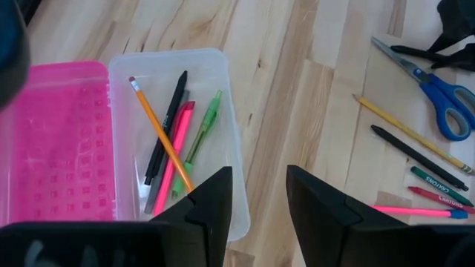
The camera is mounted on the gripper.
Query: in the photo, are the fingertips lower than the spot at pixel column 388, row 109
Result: Yes.
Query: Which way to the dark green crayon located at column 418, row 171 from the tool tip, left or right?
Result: Right, that's it.
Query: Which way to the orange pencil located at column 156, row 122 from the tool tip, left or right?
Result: Left, that's it.
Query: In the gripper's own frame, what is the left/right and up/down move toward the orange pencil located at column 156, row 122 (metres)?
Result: Aligning the claw with the orange pencil located at column 156, row 122 in the gripper's frame takes 0.106 metres to the left and 0.024 metres down.
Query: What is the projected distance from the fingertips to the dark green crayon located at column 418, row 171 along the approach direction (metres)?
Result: Still 0.178 metres.
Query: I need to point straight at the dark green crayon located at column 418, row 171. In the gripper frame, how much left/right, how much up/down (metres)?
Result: It's 0.221 metres to the right and 0.093 metres down.
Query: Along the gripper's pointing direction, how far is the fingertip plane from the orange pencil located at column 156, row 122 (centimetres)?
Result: Roughly 16.7 centimetres.
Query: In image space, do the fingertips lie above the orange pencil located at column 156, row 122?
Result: No.
